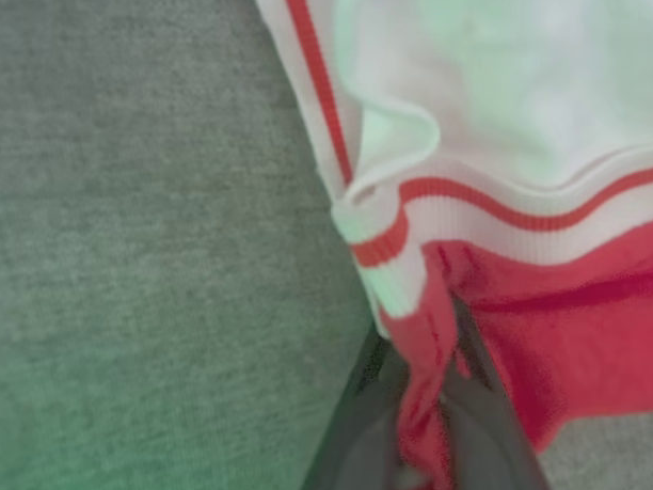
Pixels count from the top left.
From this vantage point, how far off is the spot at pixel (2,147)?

Approximately 3.2 in.

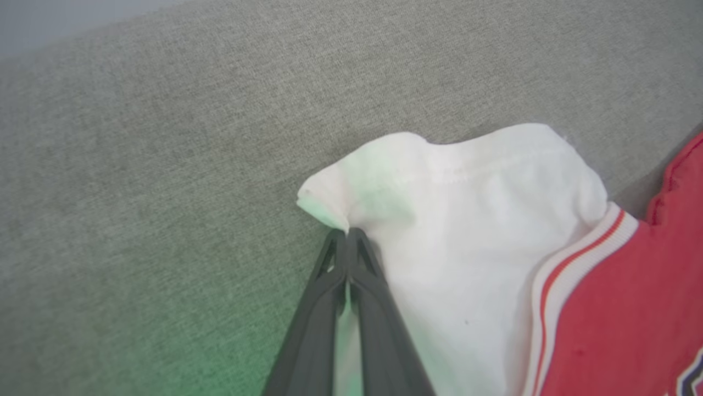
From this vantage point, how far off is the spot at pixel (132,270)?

Approximately 3.8 in.

